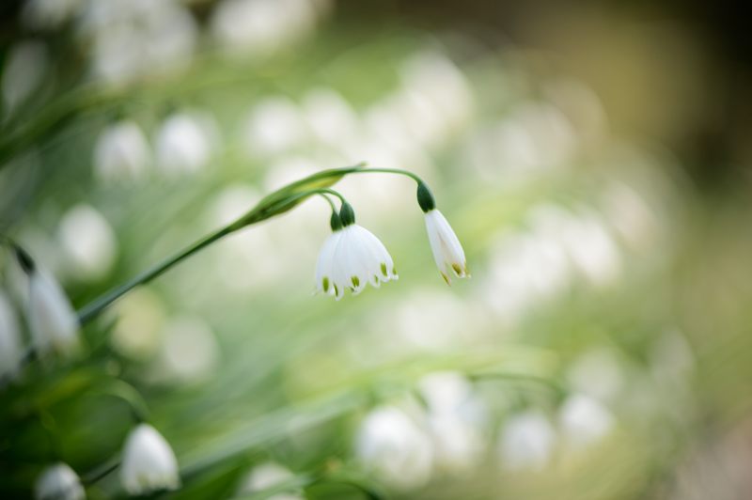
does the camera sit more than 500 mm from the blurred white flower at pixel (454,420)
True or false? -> false
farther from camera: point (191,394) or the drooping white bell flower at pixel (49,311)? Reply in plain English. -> Comparing the drooping white bell flower at pixel (49,311) and point (191,394), the more distant object is point (191,394).
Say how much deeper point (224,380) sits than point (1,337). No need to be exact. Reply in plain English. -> The camera's distance to point (224,380) is greater than its distance to point (1,337) by 128 mm.
